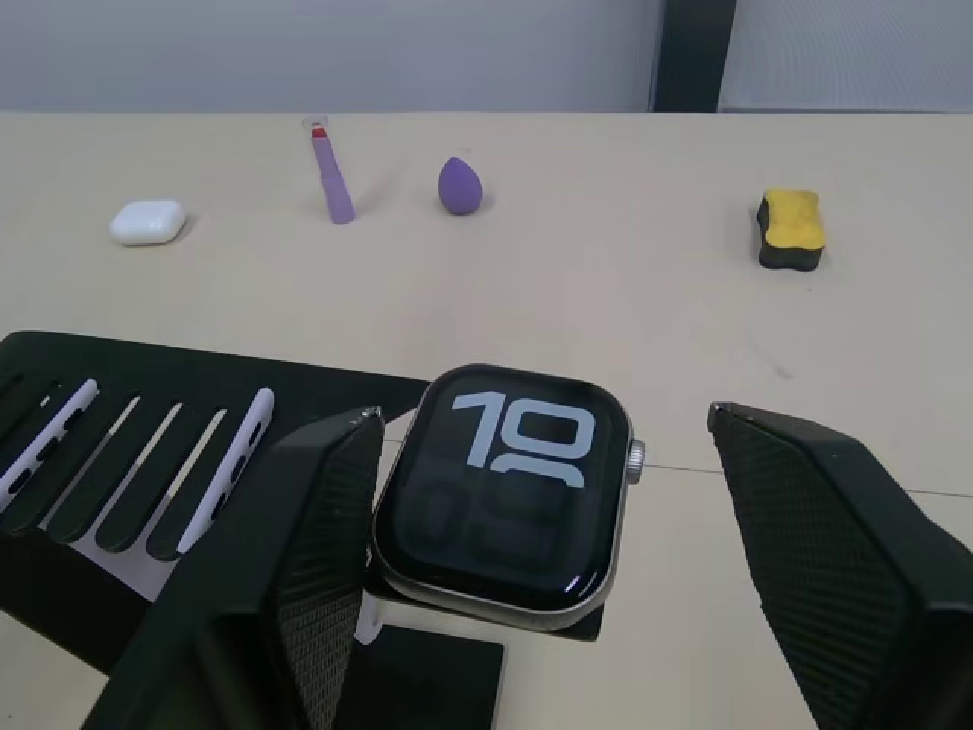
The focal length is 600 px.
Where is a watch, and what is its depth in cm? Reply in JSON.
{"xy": [505, 490], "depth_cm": 9.3}
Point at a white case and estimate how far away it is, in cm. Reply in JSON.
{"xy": [146, 224], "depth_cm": 48.5}
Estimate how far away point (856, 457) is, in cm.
7.2
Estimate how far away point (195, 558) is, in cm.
6.1
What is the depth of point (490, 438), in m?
0.100
